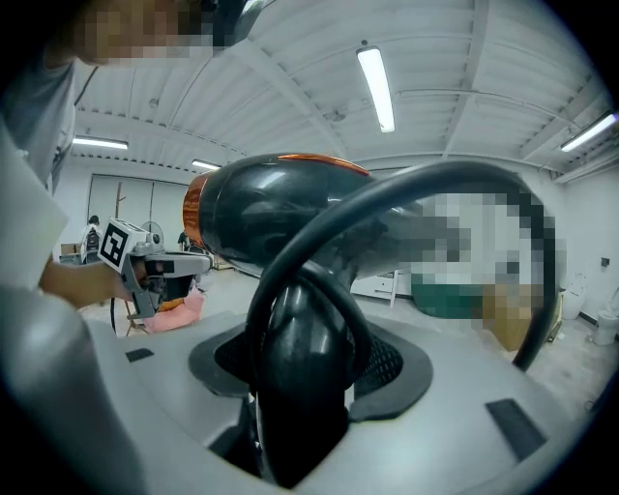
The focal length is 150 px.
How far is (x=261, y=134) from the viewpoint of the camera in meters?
2.106

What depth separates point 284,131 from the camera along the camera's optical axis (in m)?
2.055

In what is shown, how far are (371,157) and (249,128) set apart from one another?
2.220 metres

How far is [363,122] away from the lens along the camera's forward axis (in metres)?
1.733

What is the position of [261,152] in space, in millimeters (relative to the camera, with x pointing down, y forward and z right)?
(-1922, 2709, -1030)

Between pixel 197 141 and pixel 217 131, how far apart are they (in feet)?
1.925

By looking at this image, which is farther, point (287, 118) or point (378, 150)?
point (378, 150)

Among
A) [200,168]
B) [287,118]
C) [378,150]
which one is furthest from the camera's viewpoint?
[200,168]

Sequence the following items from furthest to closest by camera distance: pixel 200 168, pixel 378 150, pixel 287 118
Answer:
pixel 200 168
pixel 378 150
pixel 287 118

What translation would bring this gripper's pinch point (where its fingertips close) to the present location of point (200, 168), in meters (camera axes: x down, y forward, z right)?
(-2.195, 3.231, -3.121)

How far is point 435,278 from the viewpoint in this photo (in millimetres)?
1749

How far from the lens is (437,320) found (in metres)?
1.584

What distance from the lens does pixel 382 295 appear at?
7.140 ft

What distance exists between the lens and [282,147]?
8.366 feet

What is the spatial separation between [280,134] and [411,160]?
95.42 inches

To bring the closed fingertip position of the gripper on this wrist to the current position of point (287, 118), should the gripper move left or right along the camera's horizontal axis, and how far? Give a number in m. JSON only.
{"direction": "left", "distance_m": 0.326}

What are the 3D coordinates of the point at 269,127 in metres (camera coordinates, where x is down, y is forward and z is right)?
(-1.840, 1.913, -0.653)

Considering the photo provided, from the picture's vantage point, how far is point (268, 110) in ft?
5.055

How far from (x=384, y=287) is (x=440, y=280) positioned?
849mm

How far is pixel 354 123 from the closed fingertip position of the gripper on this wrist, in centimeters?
257.0

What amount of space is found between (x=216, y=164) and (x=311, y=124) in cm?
223.6

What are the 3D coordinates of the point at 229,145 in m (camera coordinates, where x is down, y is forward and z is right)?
(-1.926, 2.345, -1.584)

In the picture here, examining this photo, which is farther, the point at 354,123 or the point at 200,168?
the point at 200,168

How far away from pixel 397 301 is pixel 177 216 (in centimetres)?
607.1

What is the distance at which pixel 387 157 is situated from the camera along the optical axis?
97.45 inches
